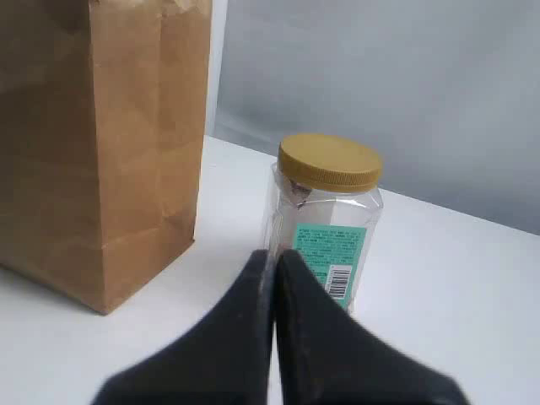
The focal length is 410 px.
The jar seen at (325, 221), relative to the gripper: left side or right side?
Right.
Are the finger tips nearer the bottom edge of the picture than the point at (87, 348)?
No.
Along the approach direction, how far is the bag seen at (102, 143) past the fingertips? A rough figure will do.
20 cm.
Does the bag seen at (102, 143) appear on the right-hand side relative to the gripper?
No.
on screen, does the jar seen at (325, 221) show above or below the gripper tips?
Above.
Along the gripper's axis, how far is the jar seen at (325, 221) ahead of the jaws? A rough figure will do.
21 cm.
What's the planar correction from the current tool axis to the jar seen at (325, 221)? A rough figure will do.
5 cm right / 7 cm down.
